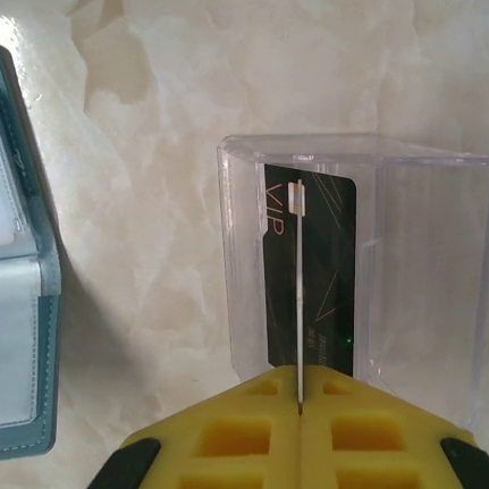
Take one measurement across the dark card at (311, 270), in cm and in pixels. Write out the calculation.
True size ≈ 3.0 cm
Opposite edges: (264, 269), (354, 271)
Size in the image = √((354 − 264)² + (271 − 269)²) = 90 px
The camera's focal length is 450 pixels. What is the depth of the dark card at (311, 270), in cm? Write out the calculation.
Depth = focal length × true size / size in the image = 450 × 3.0 / 90 = 15.0 cm
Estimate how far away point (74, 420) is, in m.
0.21
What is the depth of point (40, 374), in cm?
16.6
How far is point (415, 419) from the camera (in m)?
0.07
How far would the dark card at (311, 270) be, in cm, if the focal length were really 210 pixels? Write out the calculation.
Depth = focal length × true size / size in the image = 210 × 3.0 / 90 = 7.0 cm
